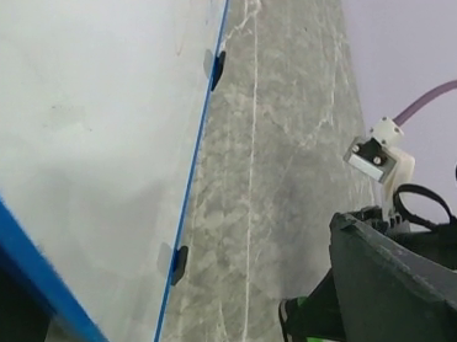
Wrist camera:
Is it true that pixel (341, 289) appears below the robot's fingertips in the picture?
yes
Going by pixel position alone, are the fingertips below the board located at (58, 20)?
yes
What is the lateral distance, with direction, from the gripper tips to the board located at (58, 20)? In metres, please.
left: 0.02
